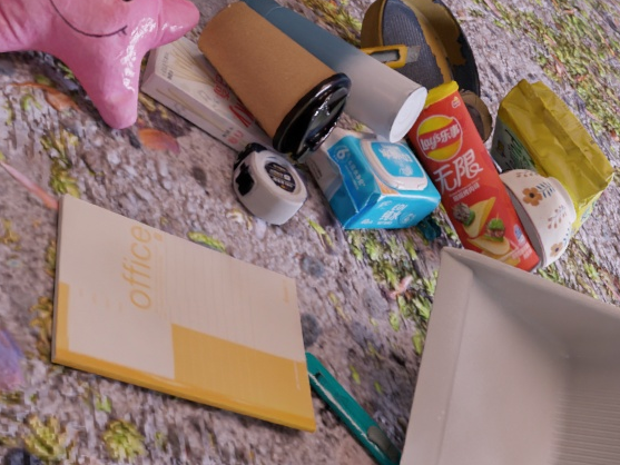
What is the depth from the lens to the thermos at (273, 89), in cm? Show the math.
Opposite edges: (202, 29), (331, 128)
Physical size across the view ≈ 14.8 cm
Size in pixels = sqrt((331 - 202)^2 + (128 - 29)^2) = 163 px
Focal length ≈ 1020 px
Depth = focal length * physical size / size in pixels = 1020 * 14.8 / 163 = 92.6 cm
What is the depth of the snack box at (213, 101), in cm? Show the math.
Opposite edges: (157, 48), (238, 152)
Physical size across the view ≈ 12.2 cm
Size in pixels = sqrt((238 - 157)^2 + (152 - 48)^2) = 132 px
Depth = focal length * physical size / size in pixels = 1020 * 12.2 / 132 = 94.3 cm
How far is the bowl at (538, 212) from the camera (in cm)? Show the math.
Opposite edges: (512, 169), (551, 264)
Physical size across the view ≈ 11.3 cm
Size in pixels = sqrt((551 - 512)^2 + (264 - 169)^2) = 103 px
Depth = focal length * physical size / size in pixels = 1020 * 11.3 / 103 = 111.9 cm
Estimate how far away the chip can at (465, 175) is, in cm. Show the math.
Opposite edges: (435, 87), (523, 269)
Physical size across the view ≈ 21.4 cm
Size in pixels = sqrt((523 - 435)^2 + (269 - 87)^2) = 202 px
Depth = focal length * physical size / size in pixels = 1020 * 21.4 / 202 = 108.1 cm
